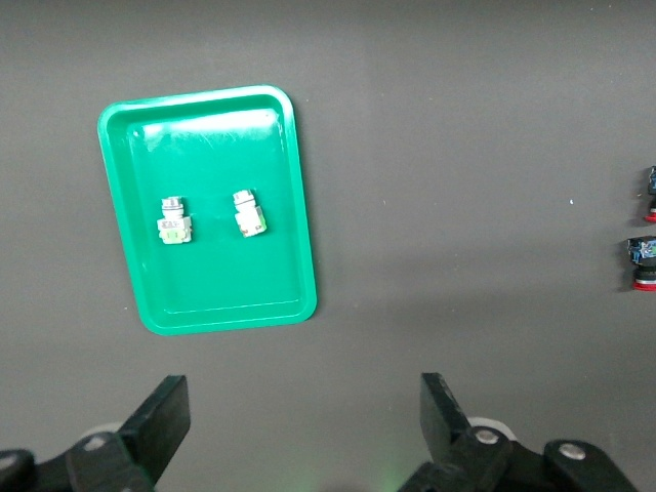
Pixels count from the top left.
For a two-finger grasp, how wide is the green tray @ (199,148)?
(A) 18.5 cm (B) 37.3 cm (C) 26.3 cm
C
